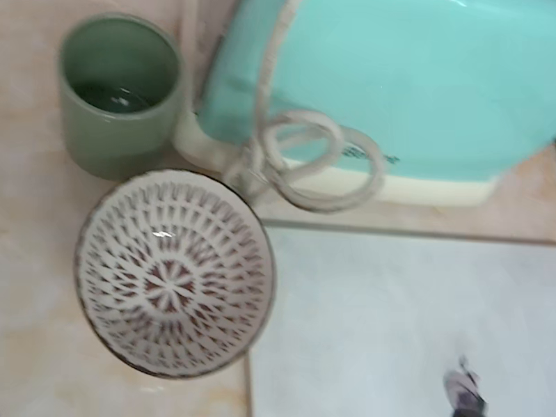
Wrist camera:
The width across the patterned bowl at (174,272) works out to 4.4 inches.
From the lens, the patterned bowl at (174,272) is about 11.8 inches away.
